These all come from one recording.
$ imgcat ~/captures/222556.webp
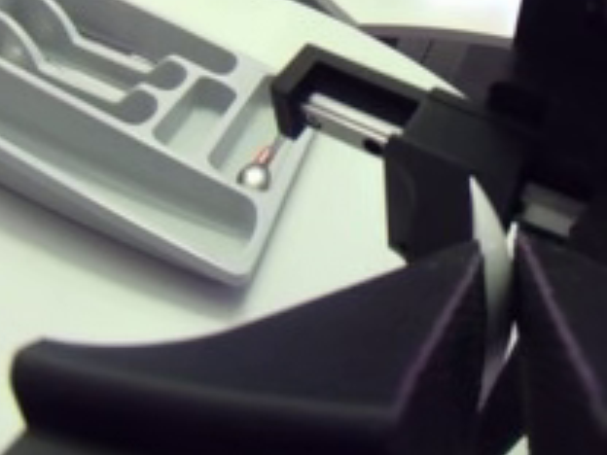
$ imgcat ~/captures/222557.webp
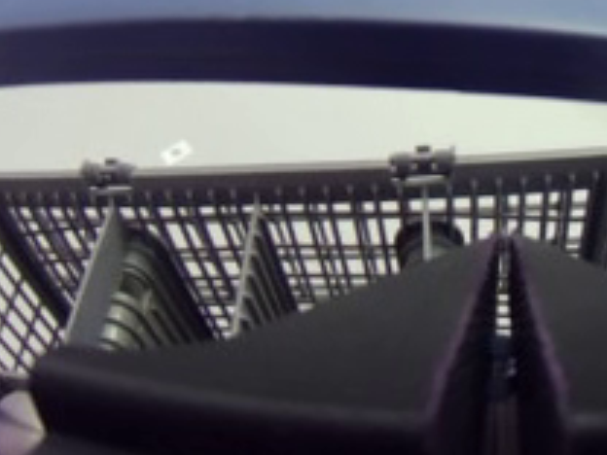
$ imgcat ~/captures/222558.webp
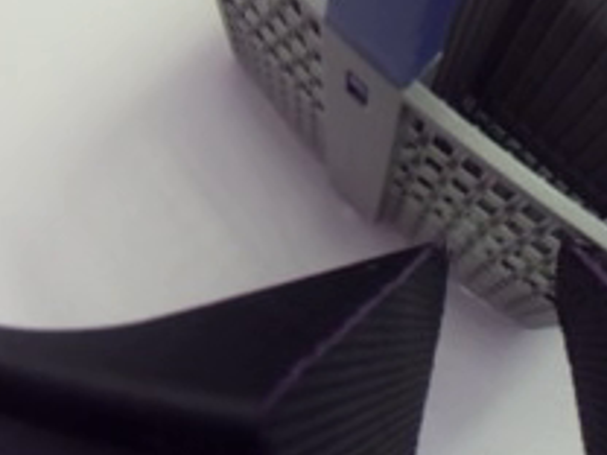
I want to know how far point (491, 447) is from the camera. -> 20.3 cm
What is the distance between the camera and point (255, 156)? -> 22.5 cm
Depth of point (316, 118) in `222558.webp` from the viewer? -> 19.4 cm
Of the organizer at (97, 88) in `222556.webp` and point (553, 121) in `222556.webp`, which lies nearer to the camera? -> point (553, 121) in `222556.webp`
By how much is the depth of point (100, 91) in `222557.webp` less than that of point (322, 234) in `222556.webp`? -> 10.0 cm
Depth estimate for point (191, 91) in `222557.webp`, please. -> 43.6 cm
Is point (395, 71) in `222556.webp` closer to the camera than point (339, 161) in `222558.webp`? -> no
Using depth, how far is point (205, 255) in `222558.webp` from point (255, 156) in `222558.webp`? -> 3.8 cm
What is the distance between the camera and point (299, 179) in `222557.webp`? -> 18.7 cm
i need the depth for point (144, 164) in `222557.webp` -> 39.3 cm
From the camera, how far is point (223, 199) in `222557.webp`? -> 19.7 cm
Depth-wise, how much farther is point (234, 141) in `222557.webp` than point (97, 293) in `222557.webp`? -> 20.0 cm
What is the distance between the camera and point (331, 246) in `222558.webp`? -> 21.9 cm
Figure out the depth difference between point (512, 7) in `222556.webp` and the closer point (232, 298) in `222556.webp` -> 72.4 cm
